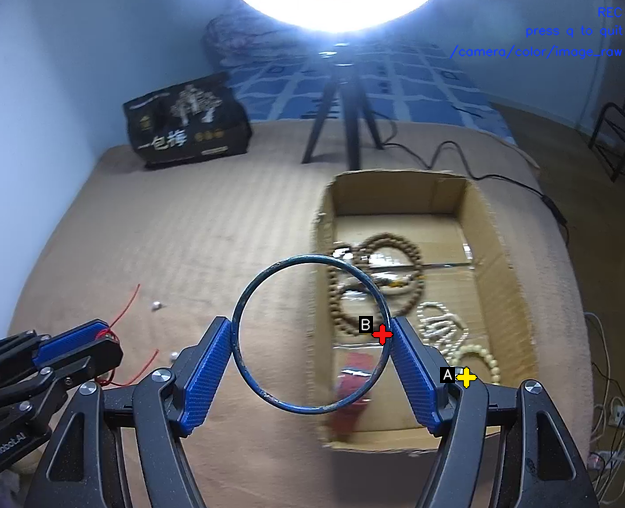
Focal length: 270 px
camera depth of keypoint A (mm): 70
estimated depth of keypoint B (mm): 240
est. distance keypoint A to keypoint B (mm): 175
